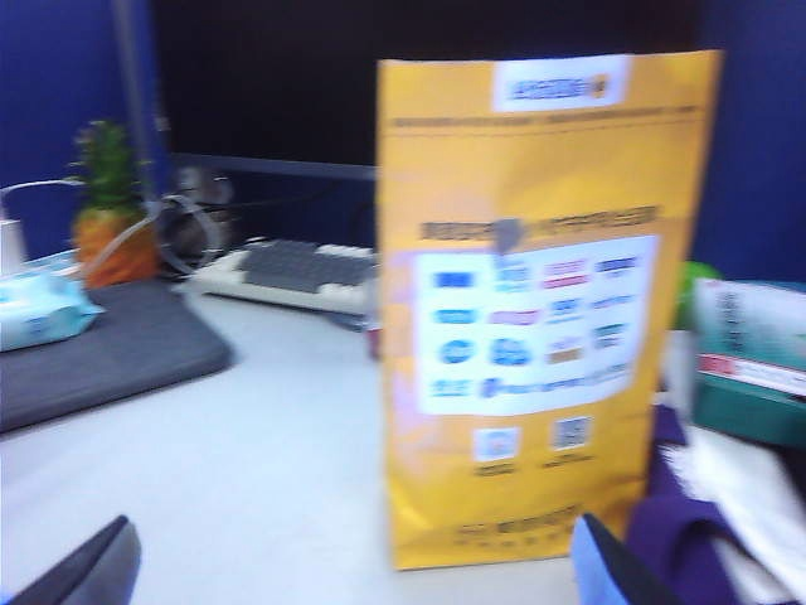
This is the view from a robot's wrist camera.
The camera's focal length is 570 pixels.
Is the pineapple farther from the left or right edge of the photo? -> Right.
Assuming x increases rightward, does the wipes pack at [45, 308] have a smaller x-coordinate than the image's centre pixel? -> Yes.
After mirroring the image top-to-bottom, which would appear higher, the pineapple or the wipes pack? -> The wipes pack.
